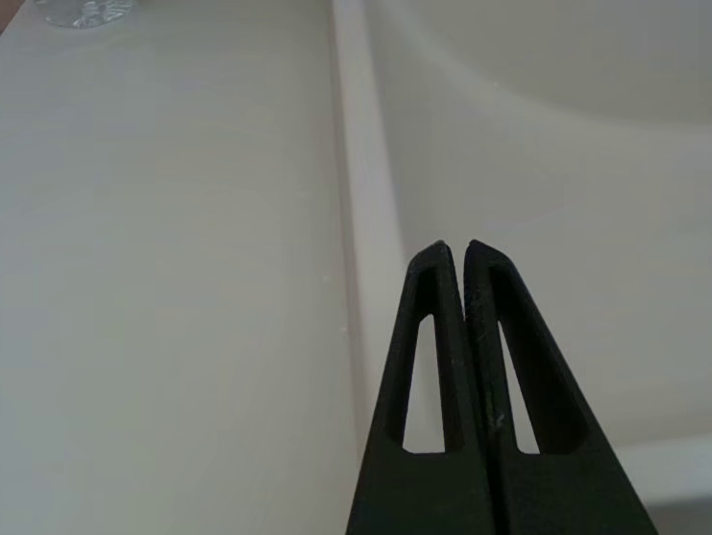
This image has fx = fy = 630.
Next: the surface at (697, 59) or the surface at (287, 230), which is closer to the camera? The surface at (287, 230).
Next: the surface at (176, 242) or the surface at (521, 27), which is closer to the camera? The surface at (176, 242).
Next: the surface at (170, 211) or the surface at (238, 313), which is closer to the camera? The surface at (238, 313).
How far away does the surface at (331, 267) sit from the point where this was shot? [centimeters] Approximately 27.4 centimeters.
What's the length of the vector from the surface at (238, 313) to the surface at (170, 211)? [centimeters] Approximately 7.9 centimeters.
